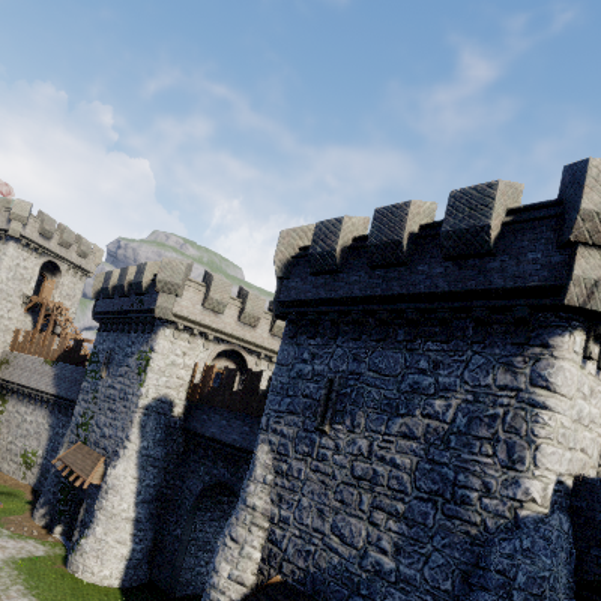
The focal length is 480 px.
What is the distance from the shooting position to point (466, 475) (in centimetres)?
1138

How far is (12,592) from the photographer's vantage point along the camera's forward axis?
18.6m

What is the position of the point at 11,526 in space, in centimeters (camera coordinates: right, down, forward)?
(-1753, 1367, 2636)

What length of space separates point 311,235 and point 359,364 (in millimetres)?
5883

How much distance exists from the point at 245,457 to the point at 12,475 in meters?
26.7

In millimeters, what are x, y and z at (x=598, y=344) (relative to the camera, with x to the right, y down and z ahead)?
(7207, 1165, 12174)

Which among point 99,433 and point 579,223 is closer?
point 579,223

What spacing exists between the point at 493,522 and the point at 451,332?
15.9ft

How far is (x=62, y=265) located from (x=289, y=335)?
1539 inches

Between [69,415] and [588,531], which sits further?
[69,415]

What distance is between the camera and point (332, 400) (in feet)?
49.4

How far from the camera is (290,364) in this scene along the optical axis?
1721cm

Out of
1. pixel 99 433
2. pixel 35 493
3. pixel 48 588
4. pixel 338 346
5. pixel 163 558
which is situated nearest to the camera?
pixel 338 346

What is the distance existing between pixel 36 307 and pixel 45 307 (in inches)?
99.8

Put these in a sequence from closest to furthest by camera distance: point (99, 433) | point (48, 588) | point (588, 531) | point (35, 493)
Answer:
1. point (588, 531)
2. point (48, 588)
3. point (99, 433)
4. point (35, 493)

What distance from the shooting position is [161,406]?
25324mm

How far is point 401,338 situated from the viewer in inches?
559

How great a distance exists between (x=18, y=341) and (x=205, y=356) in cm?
2523

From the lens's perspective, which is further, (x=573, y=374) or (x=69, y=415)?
(x=69, y=415)

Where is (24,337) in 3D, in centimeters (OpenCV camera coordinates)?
(-2510, 342, 4204)

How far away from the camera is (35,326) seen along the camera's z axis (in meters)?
45.5

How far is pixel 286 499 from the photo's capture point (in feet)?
49.4

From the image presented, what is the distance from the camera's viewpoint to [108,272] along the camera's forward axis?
103 ft
